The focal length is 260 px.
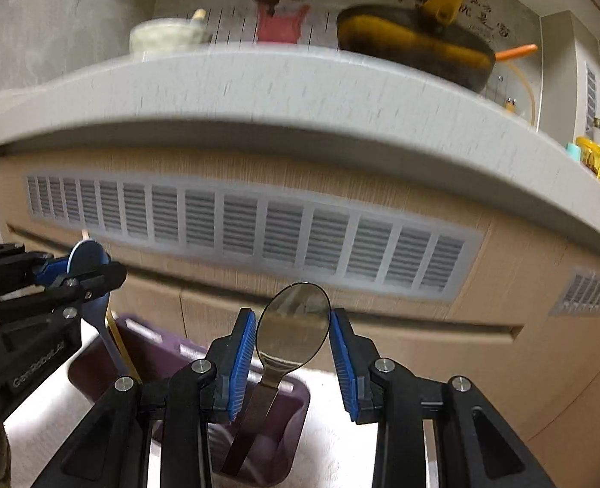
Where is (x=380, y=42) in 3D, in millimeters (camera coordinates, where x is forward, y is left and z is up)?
(289, -120, 292)

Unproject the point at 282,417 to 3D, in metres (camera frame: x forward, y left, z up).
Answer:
(0.167, 0.012, -0.130)

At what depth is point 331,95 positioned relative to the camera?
15.0 cm

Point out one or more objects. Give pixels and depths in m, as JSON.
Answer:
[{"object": "blue spoon", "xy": [87, 255], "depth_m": 0.130}, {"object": "dark pan", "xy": [414, 44], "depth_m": 0.266}, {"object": "white bowl", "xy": [164, 36], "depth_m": 0.205}, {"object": "purple holder", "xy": [289, 418], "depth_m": 0.166}, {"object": "metal spoon", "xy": [293, 323], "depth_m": 0.119}]

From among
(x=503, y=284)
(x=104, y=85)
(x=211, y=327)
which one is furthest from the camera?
(x=211, y=327)

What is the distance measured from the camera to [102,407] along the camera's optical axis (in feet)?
0.163

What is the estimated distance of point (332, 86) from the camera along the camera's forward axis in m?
0.148

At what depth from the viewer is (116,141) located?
0.642 ft

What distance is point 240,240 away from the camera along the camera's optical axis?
0.229 meters

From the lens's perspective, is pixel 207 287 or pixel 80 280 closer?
pixel 80 280

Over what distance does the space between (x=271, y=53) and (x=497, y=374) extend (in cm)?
48.7

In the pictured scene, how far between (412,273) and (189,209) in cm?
21.1

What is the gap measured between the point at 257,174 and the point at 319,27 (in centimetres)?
66.6

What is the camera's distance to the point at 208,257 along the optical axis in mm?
240

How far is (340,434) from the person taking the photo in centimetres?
22.8

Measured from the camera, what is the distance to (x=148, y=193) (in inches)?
8.52

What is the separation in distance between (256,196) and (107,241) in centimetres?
19.0

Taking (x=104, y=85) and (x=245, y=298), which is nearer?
(x=104, y=85)
